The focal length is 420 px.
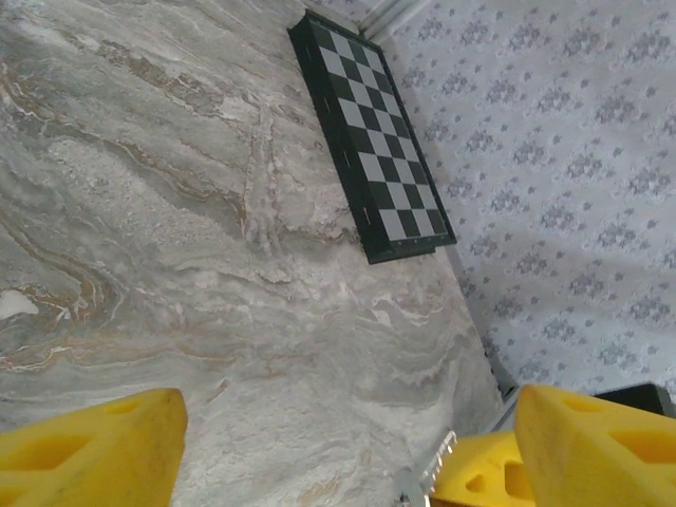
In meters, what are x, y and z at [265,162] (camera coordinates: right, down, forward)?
(-0.085, -0.101, 0.457)

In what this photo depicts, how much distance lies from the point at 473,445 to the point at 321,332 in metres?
0.301

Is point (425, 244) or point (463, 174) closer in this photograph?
point (425, 244)

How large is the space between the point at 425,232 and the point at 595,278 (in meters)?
0.291

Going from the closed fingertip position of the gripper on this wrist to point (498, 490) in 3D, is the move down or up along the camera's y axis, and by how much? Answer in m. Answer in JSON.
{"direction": "down", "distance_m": 0.036}

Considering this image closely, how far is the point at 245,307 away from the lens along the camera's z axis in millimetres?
372

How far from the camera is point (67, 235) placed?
0.286 m

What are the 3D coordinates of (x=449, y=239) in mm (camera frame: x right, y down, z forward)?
(160, -23, 627)

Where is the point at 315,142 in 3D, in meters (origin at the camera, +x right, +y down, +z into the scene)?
(-0.036, -0.145, 0.537)

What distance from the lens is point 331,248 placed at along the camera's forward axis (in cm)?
48.6

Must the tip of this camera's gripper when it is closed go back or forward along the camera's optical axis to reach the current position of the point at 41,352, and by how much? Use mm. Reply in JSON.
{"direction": "forward", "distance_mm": 159}

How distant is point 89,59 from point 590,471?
42.6 centimetres

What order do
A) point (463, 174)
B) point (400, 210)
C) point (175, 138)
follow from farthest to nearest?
1. point (463, 174)
2. point (400, 210)
3. point (175, 138)

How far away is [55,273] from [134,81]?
0.637ft

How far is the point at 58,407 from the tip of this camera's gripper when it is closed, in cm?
24.1

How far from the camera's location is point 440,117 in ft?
2.520

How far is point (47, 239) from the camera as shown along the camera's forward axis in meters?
0.276

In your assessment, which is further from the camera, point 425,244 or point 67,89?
point 425,244

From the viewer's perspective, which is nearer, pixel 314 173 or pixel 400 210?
pixel 314 173

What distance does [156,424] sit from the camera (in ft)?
0.263

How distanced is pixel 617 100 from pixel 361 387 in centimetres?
55.2

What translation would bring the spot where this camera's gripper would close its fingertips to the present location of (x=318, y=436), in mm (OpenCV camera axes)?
(-24, 133, 286)

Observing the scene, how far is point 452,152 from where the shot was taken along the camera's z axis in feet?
2.499

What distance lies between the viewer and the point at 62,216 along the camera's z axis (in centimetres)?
28.8

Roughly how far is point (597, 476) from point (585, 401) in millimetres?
18

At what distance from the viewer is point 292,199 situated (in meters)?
0.466

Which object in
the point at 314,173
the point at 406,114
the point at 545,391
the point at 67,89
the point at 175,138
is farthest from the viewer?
the point at 406,114
